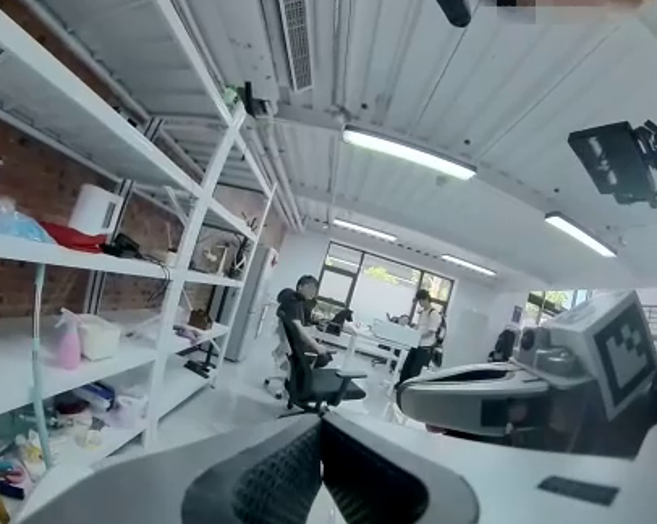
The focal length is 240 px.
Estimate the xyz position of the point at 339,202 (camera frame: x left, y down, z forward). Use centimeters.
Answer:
(-17.7, -97.8, 401.9)

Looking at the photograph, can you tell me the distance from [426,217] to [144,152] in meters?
3.86

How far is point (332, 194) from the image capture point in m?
3.96

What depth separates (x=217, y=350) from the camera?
1.93 metres

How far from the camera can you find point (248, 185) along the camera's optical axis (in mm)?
2017

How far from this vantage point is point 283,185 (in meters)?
3.40

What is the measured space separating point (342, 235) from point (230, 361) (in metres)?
3.01

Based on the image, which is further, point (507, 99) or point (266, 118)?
point (266, 118)

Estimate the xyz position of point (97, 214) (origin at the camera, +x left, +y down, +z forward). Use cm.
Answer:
(93.4, -22.2, 76.5)

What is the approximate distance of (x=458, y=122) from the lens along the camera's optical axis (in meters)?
1.87

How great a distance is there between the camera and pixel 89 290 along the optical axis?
3.377ft

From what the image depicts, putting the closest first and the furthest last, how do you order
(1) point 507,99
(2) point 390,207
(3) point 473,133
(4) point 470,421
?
(4) point 470,421, (1) point 507,99, (3) point 473,133, (2) point 390,207

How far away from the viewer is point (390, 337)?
3.15m

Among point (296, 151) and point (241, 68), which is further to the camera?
point (296, 151)

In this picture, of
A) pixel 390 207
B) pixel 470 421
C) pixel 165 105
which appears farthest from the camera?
pixel 390 207

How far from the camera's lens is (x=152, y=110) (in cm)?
113.8

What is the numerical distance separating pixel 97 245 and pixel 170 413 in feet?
4.41

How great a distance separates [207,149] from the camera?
5.091 feet

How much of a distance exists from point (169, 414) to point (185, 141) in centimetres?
189.3

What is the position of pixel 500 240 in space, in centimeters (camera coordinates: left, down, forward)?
(-280.0, -40.4, 357.8)

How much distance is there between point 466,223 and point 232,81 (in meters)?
3.54

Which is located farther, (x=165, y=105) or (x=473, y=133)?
(x=473, y=133)

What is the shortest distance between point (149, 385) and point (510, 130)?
3071 millimetres
